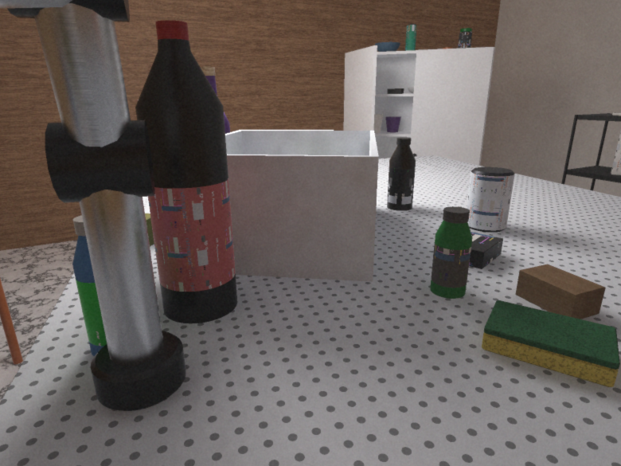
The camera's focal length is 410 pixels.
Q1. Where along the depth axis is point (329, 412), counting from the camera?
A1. Roughly 328 mm.

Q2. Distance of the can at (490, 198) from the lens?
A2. Roughly 733 mm.

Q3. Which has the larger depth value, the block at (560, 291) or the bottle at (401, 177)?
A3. The bottle.

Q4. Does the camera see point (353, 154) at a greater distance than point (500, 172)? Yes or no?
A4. Yes.

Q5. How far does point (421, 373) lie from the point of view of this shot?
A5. Roughly 374 mm.

